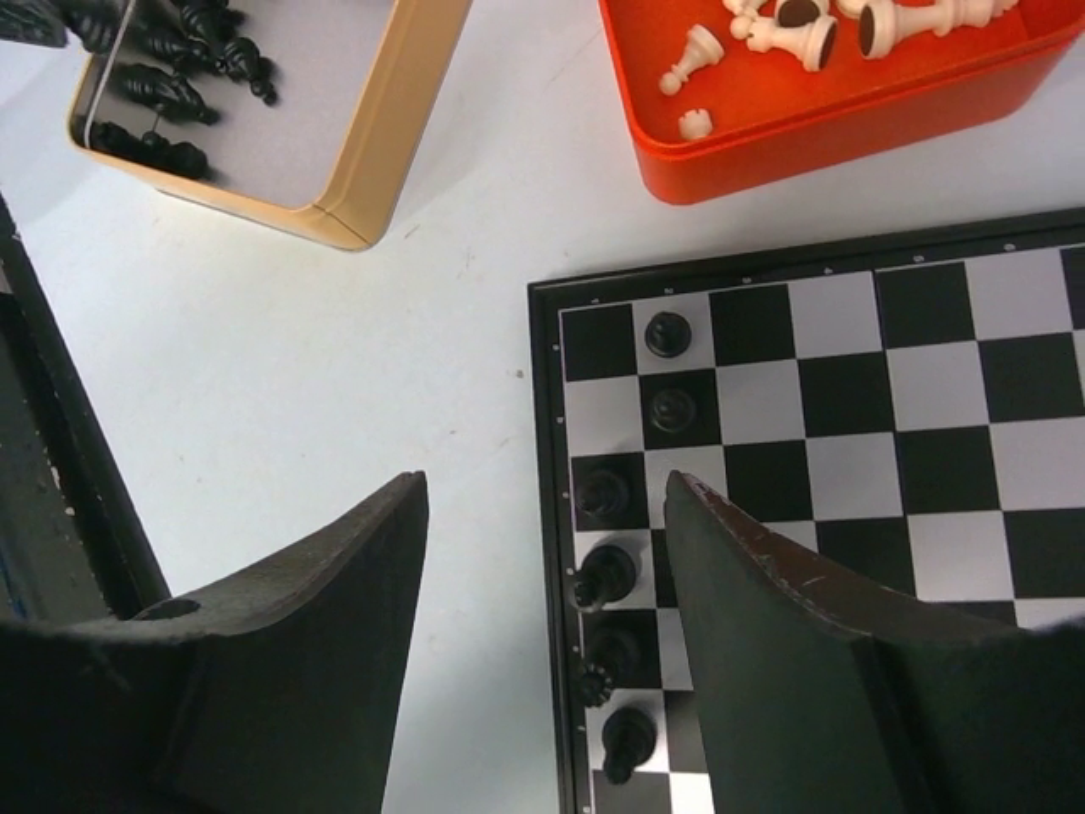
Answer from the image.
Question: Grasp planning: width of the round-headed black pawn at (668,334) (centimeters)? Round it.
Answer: That'd be about 2 cm.

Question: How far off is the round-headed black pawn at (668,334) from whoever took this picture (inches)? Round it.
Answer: Its depth is about 12 in.

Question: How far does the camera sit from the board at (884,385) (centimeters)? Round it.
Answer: The camera is 28 cm from the board at (884,385).

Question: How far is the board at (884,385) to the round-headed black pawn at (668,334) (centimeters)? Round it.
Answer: Around 9 cm, point to point.

